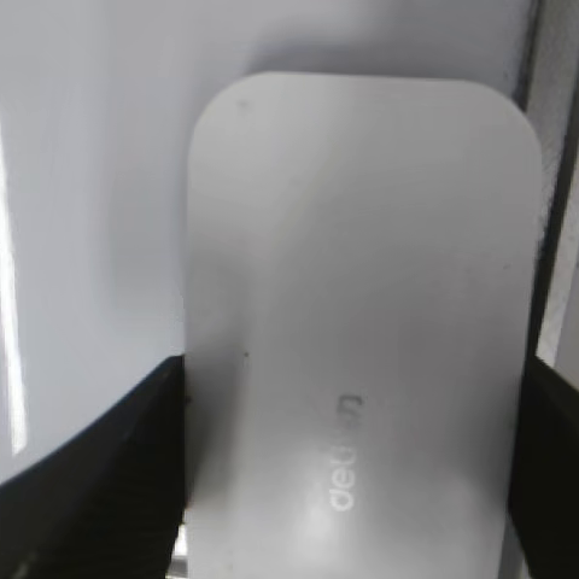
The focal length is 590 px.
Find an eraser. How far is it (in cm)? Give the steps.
Location: (355, 325)
Edge pixels: (187, 325), (526, 328)
Apparent span = sqrt((526 - 187)**2 + (328 - 325)**2) = 339 px
Physical span ~ 5.9 cm
Distance = focal length * physical span / apparent span = 590 * 5.9 / 339 = 10.3 cm
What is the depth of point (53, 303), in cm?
16.2
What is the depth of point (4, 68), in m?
0.15
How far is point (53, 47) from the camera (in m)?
0.14
